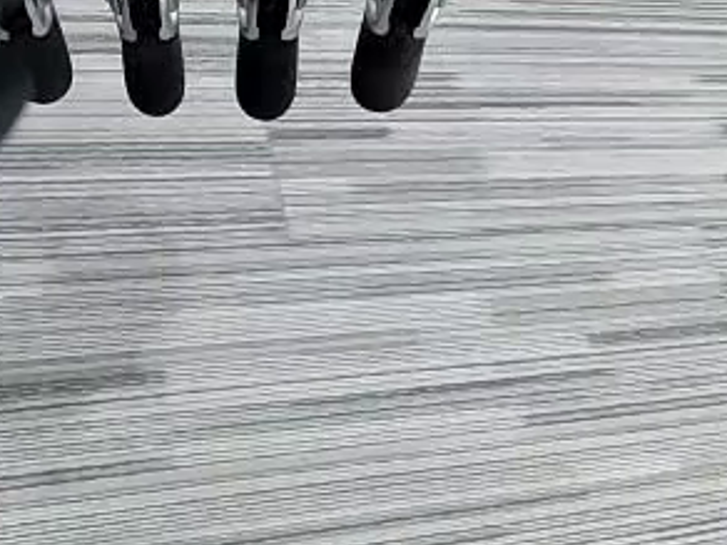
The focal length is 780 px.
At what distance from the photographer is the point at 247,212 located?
70.3 centimetres

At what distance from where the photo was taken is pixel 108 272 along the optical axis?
2.068 feet

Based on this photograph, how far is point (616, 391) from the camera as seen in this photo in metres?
0.781

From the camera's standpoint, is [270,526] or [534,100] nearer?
[270,526]

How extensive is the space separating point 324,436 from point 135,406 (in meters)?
0.158

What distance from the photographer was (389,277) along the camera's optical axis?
28.92 inches

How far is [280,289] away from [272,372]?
7.5 centimetres

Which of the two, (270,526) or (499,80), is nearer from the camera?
(270,526)

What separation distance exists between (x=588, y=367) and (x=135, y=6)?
68.8 cm

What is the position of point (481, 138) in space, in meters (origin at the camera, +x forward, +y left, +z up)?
(0.838, -0.115, 0.137)

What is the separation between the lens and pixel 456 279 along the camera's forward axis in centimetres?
76.1

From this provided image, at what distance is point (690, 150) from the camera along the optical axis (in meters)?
0.938

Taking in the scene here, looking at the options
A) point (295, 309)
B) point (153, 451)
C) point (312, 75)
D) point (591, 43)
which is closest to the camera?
point (153, 451)

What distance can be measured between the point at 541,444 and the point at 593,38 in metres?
0.478

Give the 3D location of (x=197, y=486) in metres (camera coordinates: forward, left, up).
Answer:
(0.597, 0.128, -0.166)

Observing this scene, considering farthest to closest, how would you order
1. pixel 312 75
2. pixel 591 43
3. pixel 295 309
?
pixel 591 43, pixel 312 75, pixel 295 309

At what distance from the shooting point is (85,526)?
55.3cm

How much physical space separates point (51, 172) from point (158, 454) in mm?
258

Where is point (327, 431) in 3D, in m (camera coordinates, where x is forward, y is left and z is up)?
(0.656, 0.031, -0.132)

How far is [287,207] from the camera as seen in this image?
2.364ft

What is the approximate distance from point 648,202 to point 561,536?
366mm

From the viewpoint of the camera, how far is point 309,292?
698 millimetres

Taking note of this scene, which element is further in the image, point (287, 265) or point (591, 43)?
point (591, 43)
